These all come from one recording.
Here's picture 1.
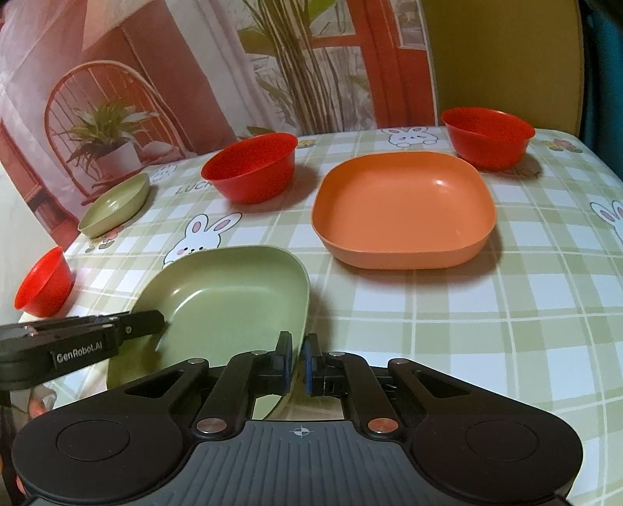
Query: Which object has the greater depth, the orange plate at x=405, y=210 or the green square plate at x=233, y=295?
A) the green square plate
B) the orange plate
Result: B
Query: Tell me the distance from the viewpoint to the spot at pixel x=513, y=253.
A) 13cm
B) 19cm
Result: B
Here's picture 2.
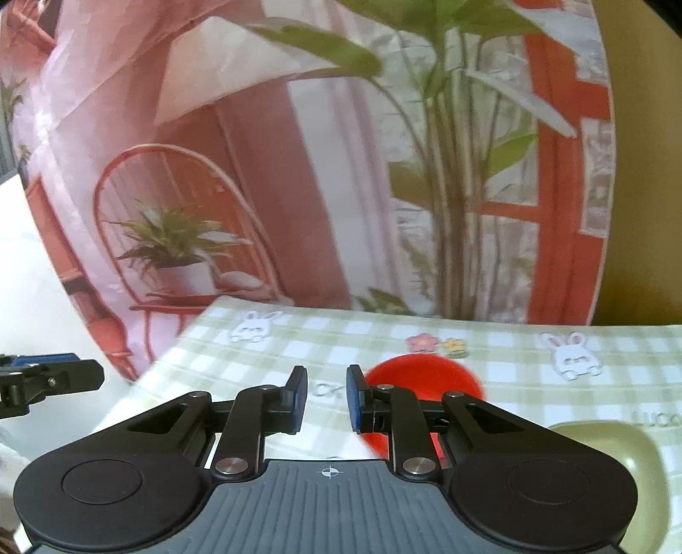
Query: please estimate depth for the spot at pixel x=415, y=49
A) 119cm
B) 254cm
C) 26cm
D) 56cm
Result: C
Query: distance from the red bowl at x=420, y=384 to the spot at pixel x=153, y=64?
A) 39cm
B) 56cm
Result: B
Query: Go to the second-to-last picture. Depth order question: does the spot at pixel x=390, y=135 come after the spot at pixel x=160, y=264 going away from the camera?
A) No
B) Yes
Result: B
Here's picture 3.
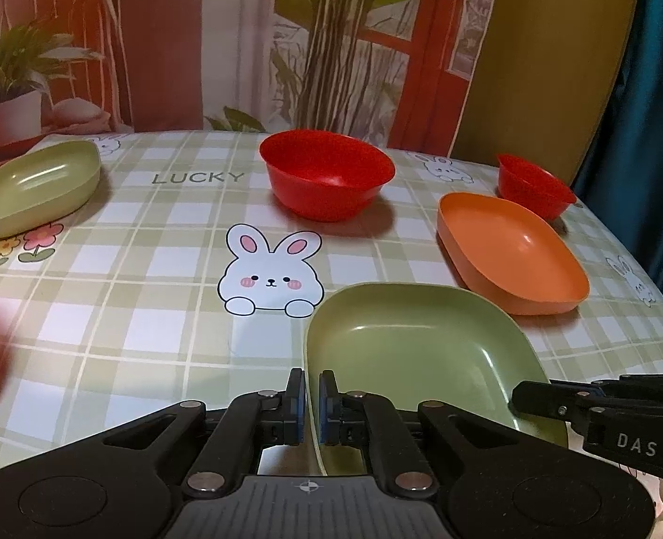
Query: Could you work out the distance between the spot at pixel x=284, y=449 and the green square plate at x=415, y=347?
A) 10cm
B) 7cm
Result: A
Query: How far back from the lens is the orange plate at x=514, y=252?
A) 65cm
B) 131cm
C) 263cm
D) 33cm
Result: D
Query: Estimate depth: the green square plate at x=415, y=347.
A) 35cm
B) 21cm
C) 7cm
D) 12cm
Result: B
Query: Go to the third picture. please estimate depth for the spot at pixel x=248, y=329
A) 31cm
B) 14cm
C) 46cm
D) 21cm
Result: D
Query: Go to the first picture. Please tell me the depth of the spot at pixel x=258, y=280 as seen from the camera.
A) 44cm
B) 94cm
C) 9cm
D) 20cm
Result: D
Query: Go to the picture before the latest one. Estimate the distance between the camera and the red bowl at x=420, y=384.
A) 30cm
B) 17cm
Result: A
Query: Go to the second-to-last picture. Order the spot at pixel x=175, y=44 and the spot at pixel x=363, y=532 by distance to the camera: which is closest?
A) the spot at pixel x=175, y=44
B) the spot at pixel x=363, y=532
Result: B
